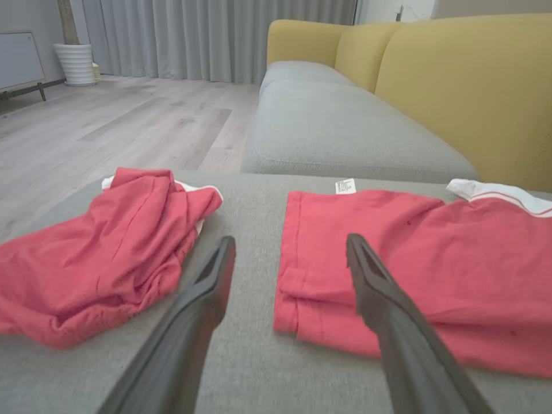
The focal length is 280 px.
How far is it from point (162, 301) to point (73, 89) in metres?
3.296

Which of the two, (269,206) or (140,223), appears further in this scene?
(269,206)

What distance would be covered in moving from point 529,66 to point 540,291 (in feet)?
1.983

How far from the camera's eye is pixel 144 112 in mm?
2125

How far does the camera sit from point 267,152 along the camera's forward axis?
0.636 meters

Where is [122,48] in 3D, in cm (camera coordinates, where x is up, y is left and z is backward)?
(189.1, 181.8, -342.2)

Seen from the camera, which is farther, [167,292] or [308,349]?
[167,292]

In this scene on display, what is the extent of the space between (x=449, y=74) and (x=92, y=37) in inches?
157.56

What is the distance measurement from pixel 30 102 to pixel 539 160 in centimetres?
310.9

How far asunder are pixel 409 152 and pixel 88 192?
63.2 cm

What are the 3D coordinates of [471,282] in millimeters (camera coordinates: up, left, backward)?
(-67, -174, -236)

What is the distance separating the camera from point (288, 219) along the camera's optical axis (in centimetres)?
31.9

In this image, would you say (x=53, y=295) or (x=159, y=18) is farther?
(x=159, y=18)

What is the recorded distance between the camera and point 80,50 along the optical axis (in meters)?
2.771

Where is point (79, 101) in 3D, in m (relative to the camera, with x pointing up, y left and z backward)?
(0.861, 1.605, -2.345)

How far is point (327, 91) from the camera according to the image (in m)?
1.193

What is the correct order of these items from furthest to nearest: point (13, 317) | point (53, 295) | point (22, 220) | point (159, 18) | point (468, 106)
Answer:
point (159, 18) > point (22, 220) > point (468, 106) > point (53, 295) > point (13, 317)

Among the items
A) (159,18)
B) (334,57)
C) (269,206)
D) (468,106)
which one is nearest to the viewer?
(269,206)

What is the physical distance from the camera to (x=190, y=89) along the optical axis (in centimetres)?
300.0

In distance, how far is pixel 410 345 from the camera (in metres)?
0.061

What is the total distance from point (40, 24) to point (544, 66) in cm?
365.8

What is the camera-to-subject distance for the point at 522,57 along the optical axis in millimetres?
595

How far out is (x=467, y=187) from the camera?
1.230ft
